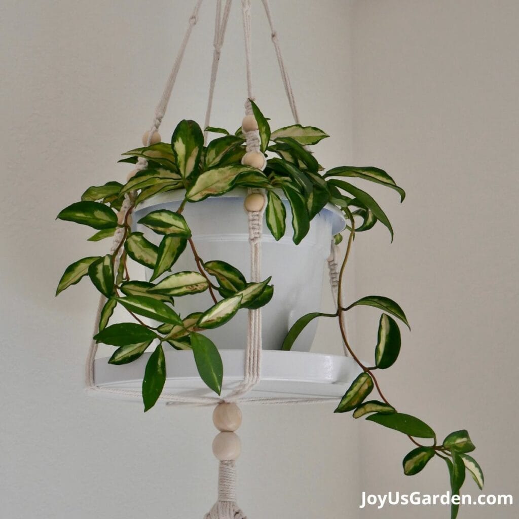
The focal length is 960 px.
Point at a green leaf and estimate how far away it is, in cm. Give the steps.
Position in the image: (367, 176)
Edge pixels: (330, 170), (405, 191)
Apparent size = sqrt((405 - 330)^2 + (191 - 170)^2) = 78 px
True size ≈ 7.8 cm
Depth = focal length * true size / apparent size = 960 * 7.8 / 78 = 96.0 cm
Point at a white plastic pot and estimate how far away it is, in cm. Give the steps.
Position in the image: (234, 250)
Edge pixels: (143, 202), (320, 302)
Apparent size = sqrt((320 - 143)^2 + (302 - 202)^2) = 203 px
True size ≈ 19.6 cm
Depth = focal length * true size / apparent size = 960 * 19.6 / 203 = 92.7 cm
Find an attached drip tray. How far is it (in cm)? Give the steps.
Position in the image: (271, 385)
Edge pixels: (96, 376), (360, 370)
Apparent size = sqrt((360 - 96)^2 + (376 - 370)^2) = 264 px
True size ≈ 23.7 cm
Depth = focal length * true size / apparent size = 960 * 23.7 / 264 = 86.2 cm
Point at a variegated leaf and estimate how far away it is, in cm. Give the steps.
Position in the image: (215, 181)
Edge pixels: (186, 196), (248, 166)
Apparent size = sqrt((248 - 186)^2 + (196 - 166)^2) = 69 px
True size ≈ 6.1 cm
Depth = focal length * true size / apparent size = 960 * 6.1 / 69 = 84.9 cm
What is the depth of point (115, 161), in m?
1.249
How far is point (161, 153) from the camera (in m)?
0.956
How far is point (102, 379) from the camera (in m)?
0.900
